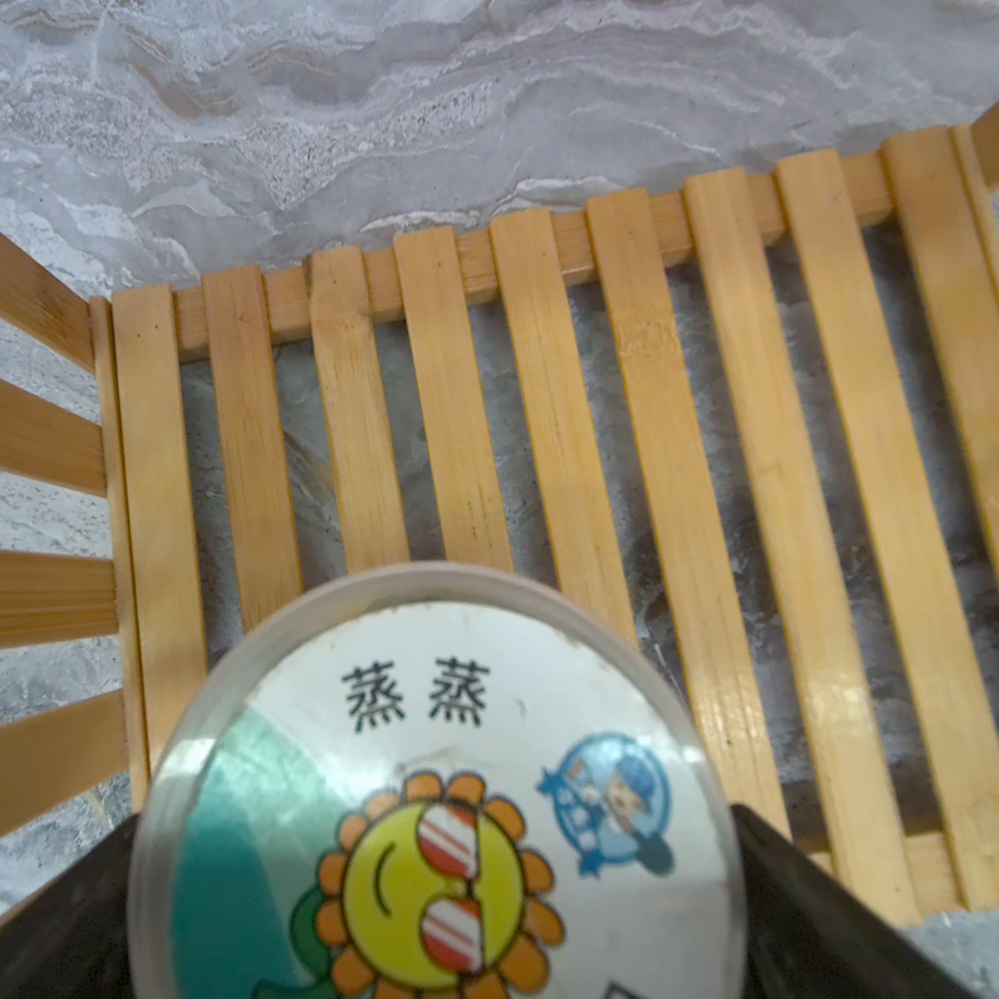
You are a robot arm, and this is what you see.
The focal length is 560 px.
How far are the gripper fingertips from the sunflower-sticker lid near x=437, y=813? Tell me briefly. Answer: Straight-line range from the fingertips to the sunflower-sticker lid near x=437, y=813: 2.9 centimetres.
